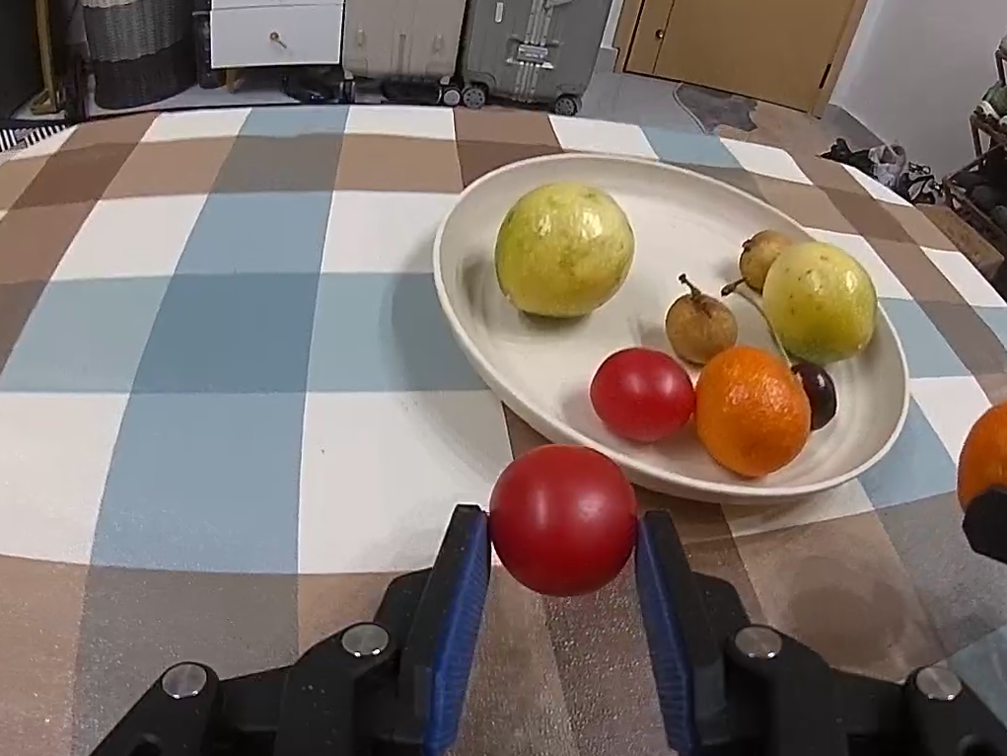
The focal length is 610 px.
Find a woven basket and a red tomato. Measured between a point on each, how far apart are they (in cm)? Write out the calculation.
Woven basket: at (135, 17), depth ≈ 102.8 cm
Red tomato: at (564, 517), depth ≈ 11.2 cm
Difference in the image plane ≈ 137.1 cm
Depth difference = 102.8 - 11.2 = 91.6 cm
Total distance = √(difference in the image plane² + depth difference²) = √(137.1² + 91.6²) = 164.9 cm
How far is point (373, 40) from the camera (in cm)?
128.1
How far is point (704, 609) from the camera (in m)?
0.088
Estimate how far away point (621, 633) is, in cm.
15.3
